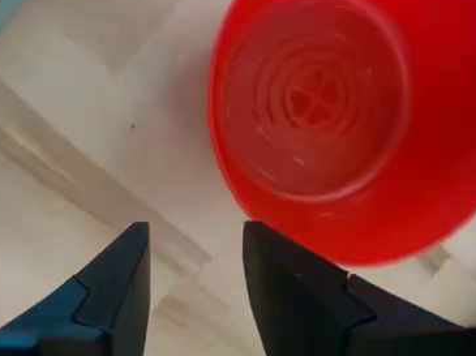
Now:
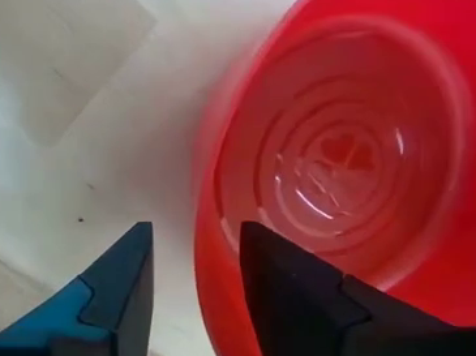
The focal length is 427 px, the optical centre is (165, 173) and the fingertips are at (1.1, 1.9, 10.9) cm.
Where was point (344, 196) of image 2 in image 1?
[321, 115]
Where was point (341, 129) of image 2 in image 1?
[311, 68]
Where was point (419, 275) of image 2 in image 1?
[385, 175]
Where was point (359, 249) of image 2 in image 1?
[338, 156]
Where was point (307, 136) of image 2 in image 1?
[287, 73]
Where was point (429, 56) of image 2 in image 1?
[373, 16]
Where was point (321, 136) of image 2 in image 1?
[297, 73]
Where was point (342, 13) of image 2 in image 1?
out of view
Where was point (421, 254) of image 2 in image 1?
[384, 165]
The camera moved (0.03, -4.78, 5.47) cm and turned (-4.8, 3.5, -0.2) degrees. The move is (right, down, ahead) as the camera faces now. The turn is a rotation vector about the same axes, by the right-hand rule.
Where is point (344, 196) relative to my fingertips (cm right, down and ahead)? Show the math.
Same point in image 1: (321, 115)
Lens distortion: small
With the camera's turn undone = (321, 115) rotated by (4.8, -3.5, 0.2) degrees = (294, 80)
Parallax in y = 80 − 196 = -116 px
Pixels from centre = 80 − 173 = -93 px
Depth = (focal length × move down − pixels from centre × move ahead) / parallax = (427 × (-4.78) − (-93) × 5.47) / (-116) = (-2041.06 − (-508.71)) / (-116) = -1532.35 / (-116) = 13.2 cm
Right of the camera = (x − centre x) × depth / focal length = (344 − 165) × 13.2 / 427 = 5.5 cm
Down from the camera = (y − centre y) × depth / focal length = (196 − 173) × 13.2 / 427 = 0.7 cm
Offset = (right, down, depth) − fingertips = (5.5, 0.7, 13.2) − (1.1, 1.9, 10.9) = (4.4, -1.2, 2.3) cm
Between the fingers? no
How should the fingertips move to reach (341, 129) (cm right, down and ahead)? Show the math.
Same point in image 1: (311, 68)
Lens distortion: small
With the camera's turn undone = (311, 68) rotated by (4.8, -3.5, 0.2) degrees = (286, 32)
Parallax in y = 32 − 129 = -97 px
Pixels from centre = 32 − 173 = -141 px
Depth = (focal length × move down − pixels from centre × move ahead) / parallax = (427 × (-4.78) − (-141) × 5.47) / (-97) = (-2041.06 − (-771.27)) / (-97) = -1269.79 / (-97) = 13.1 cm
Right of the camera = (x − centre x) × depth / focal length = (341 − 165) × 13.1 / 427 = 5.4 cm
Down from the camera = (y − centre y) × depth / focal length = (129 − 173) × 13.1 / 427 = -1.3 cm
Offset = (right, down, depth) − fingertips = (5.4, -1.3, 13.1) − (1.1, 1.9, 10.9) = (4.3, -3.2, 2.2) cm
Between the fingers? no
